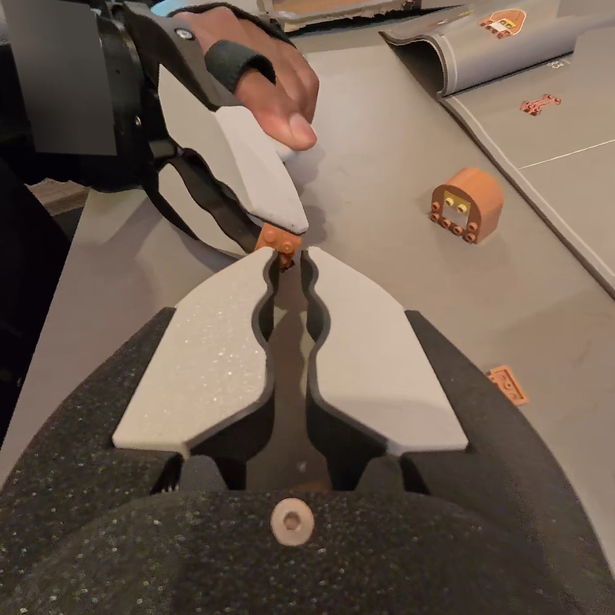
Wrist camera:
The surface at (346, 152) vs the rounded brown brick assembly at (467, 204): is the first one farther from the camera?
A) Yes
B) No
A)
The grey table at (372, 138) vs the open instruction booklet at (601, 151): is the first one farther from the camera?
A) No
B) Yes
B)
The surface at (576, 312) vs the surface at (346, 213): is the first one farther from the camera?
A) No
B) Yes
A)
